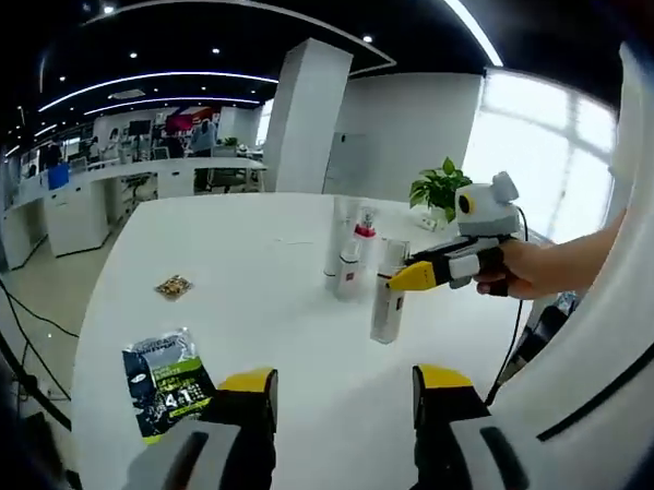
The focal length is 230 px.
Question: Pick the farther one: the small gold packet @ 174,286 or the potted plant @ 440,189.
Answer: the potted plant

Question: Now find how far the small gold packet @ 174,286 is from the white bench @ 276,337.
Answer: about 23.1 cm

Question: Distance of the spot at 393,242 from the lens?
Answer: about 24.7 cm

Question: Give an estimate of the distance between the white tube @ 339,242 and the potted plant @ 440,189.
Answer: about 79.6 cm

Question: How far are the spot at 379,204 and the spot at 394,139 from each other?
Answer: about 196.5 cm

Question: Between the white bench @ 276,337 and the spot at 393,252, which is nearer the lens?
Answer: the spot at 393,252

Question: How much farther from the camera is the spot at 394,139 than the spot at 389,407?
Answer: about 259.0 cm

